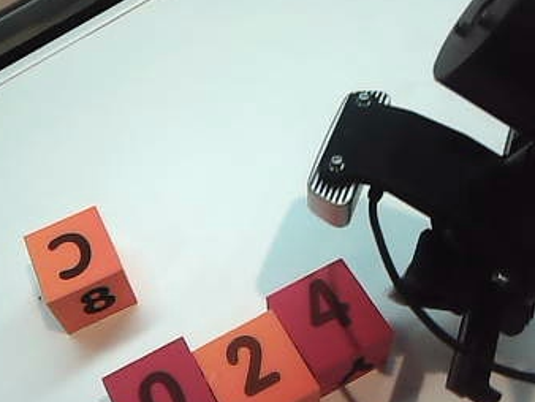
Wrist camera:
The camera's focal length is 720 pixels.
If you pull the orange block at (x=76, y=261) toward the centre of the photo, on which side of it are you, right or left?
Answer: Right.
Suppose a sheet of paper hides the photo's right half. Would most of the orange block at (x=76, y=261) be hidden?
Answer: No.
